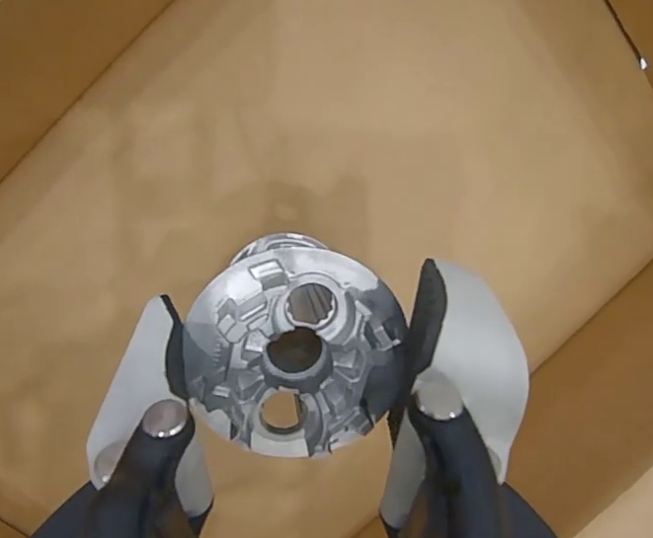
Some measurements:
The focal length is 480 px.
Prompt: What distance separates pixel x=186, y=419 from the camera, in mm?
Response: 86 mm

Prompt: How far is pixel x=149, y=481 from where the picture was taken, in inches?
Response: 2.9 in

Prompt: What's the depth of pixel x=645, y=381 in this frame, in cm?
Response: 18.5 cm

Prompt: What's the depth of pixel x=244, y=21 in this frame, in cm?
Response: 15.7 cm

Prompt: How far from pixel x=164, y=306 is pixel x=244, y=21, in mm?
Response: 102 mm

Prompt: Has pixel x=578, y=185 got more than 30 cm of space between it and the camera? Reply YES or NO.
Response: NO

